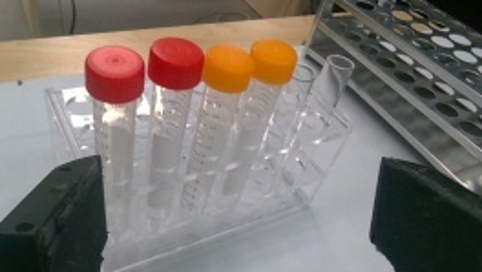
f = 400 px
The camera's distance to the orange cap at (227, 72) comes out to 0.158 m.
Seen from the camera, the red cap at (114, 68) lies at a depth of 0.135 m.
From the image, the width of the red cap at (114, 68) is estimated at 0.019 m.
